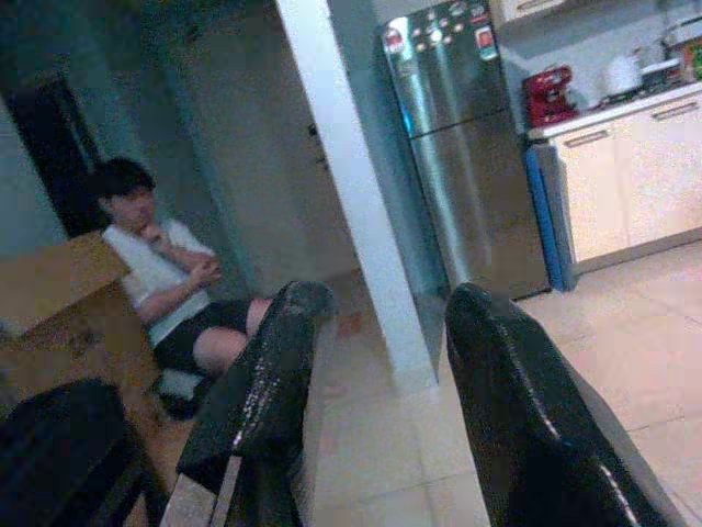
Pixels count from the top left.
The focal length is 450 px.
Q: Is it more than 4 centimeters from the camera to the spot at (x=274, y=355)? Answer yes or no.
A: Yes.
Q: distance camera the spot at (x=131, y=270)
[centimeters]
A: ~121.6 centimeters.
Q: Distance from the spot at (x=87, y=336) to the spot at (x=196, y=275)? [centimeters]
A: ~38.7 centimeters.
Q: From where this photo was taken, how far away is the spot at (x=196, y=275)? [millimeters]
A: ~1382 millimeters.
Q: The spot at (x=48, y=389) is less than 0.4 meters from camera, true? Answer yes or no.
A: No.
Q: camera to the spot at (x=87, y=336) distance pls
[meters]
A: ~1.050 meters.
